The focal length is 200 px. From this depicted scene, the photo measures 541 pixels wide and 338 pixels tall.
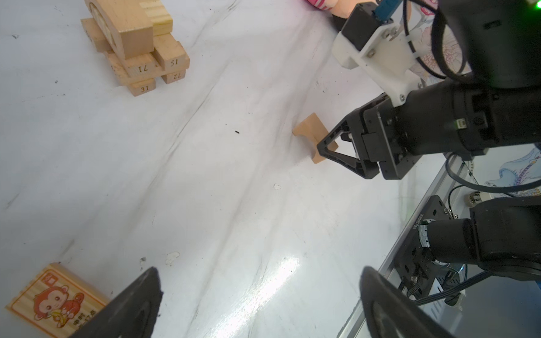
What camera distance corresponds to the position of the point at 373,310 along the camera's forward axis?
3.52 inches

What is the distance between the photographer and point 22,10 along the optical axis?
18.4 cm

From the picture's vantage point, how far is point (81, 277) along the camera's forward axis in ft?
0.520

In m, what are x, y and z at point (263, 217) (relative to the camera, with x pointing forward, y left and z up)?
(0.246, 0.009, -0.054)

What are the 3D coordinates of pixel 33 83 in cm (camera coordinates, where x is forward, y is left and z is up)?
(17.5, 21.7, 7.4)

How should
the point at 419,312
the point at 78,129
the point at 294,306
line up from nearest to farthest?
1. the point at 419,312
2. the point at 78,129
3. the point at 294,306

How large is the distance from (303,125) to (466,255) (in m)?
0.295

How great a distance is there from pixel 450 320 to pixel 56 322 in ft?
1.666

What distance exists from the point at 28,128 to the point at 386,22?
326 mm

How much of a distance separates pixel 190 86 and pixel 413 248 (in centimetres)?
40.6

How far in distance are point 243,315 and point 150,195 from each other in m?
0.145

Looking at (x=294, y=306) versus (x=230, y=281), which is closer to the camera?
(x=230, y=281)

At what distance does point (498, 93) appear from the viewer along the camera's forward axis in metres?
0.140

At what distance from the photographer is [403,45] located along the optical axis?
18.6 centimetres

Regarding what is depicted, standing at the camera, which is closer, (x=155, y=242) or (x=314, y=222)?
(x=155, y=242)

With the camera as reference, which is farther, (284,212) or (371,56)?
(284,212)

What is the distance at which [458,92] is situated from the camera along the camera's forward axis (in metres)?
0.156

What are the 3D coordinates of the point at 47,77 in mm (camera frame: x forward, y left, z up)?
(181, 211, 81)

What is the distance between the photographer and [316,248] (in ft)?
0.883

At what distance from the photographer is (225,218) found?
22.5 centimetres

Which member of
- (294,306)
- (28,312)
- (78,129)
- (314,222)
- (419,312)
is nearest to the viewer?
(419,312)

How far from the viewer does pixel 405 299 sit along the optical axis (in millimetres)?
76

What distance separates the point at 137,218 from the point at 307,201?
200 mm
